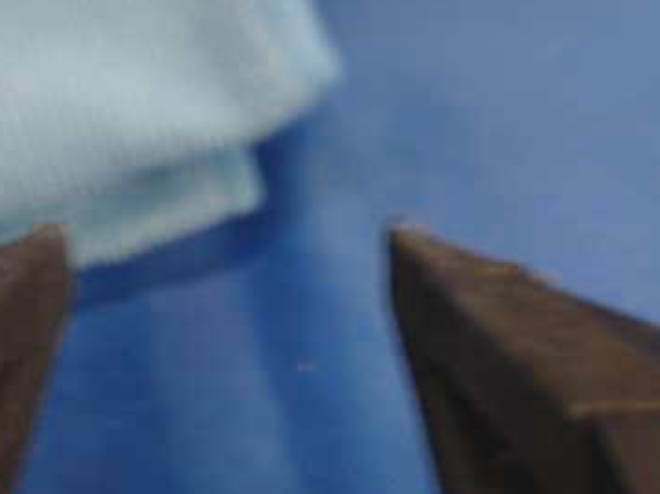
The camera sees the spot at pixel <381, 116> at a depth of 20.6 centimeters.
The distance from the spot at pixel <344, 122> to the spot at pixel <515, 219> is 3.4 centimeters.
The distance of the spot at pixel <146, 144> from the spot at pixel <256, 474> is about 5.8 centimeters.
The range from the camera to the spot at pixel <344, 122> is 20.5 centimeters.
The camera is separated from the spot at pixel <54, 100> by 19.3 centimeters.
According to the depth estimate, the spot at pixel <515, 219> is 20.4 centimeters from the camera.
